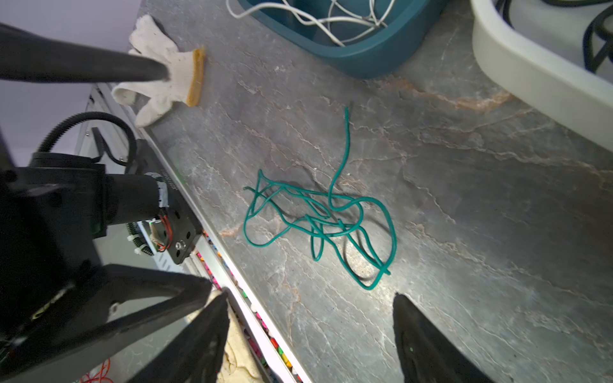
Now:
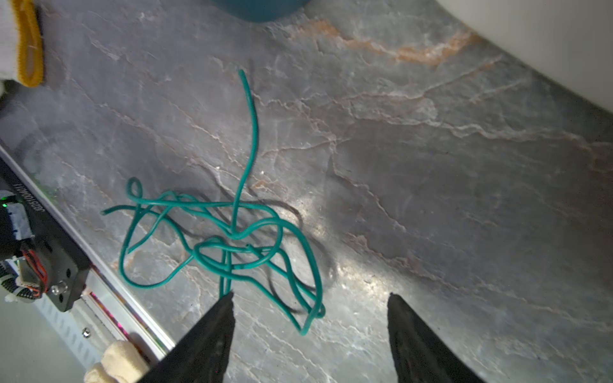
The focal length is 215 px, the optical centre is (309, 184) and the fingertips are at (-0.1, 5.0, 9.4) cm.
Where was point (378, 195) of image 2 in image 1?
[436, 196]
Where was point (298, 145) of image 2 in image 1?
[377, 157]
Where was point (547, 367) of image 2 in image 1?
[569, 339]
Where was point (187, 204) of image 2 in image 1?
[292, 190]
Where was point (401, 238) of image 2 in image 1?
[451, 228]
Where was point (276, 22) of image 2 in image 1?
[371, 78]
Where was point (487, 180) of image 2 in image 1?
[520, 191]
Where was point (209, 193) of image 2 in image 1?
[306, 186]
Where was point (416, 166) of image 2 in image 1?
[466, 177]
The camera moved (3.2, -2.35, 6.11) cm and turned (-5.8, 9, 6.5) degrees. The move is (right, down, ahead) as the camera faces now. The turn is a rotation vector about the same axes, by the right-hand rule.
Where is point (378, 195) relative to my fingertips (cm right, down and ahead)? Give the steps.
Same point in image 1: (436, 196)
Lens distortion: small
Without the rotation = (436, 196) rotated by (5.8, -9, -6.5) degrees = (394, 163)
Shift in y = 163 - 195 = -32 px
Pixels from centre = 163 - 184 = -21 px
Depth = (focal length * move down - pixels from centre * move ahead) / shift = (215 * (-2.35) - (-21) * 6.11) / (-32) = (-505.25 - (-128.31)) / (-32) = -376.94 / (-32) = 11.8 cm
Right of the camera = (x - centre x) * depth / focal length = (378 - 309) * 11.8 / 215 = 3.8 cm
Down from the camera = (y - centre y) * depth / focal length = (195 - 184) * 11.8 / 215 = 0.6 cm
From the fingertips = (right, down, depth) - fingertips = (3.8, 0.6, 11.8) - (-0.1, 5.0, 9.4) = (3.9, -4.4, 2.4) cm
Would the fingertips close on that exact spot? no
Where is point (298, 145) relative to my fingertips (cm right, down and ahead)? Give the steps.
Same point in image 1: (377, 157)
Lens distortion: small
Without the rotation = (377, 157) rotated by (5.8, -9, -6.5) degrees = (338, 130)
Shift in x = 338 - 298 = 40 px
Pixels from centre = 338 - 309 = 29 px
Depth = (focal length * move right - pixels from centre * move ahead) / shift = (215 * 3.2 - 29 * 6.11) / 40 = (688 - 177.19) / 40 = 510.81 / 40 = 12.8 cm
Right of the camera: about -0.7 cm
Down from the camera: about -2.1 cm
From the fingertips = (right, down, depth) - fingertips = (-0.7, -2.1, 12.8) - (-0.1, 5.0, 9.4) = (-0.6, -7.1, 3.4) cm
Would the fingertips close on that exact spot? no
